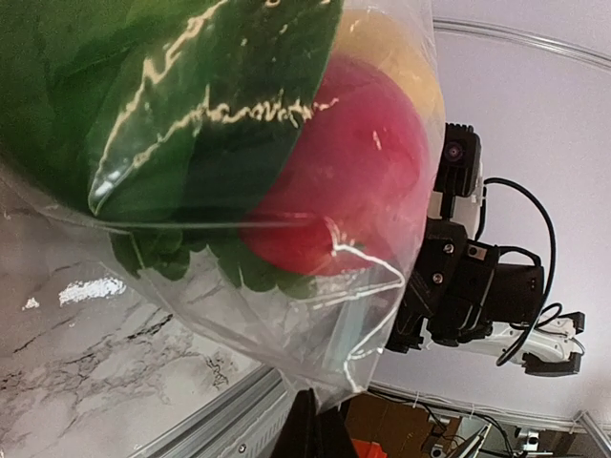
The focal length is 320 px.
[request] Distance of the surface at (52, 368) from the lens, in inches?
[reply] About 3.3 inches
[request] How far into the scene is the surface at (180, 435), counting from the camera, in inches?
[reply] About 6.5 inches
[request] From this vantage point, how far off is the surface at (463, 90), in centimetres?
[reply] About 72.5 centimetres
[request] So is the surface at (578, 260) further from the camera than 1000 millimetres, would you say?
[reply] No
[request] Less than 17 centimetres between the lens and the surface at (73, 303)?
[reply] Yes
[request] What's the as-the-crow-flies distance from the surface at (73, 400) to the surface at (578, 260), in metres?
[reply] About 0.942 metres
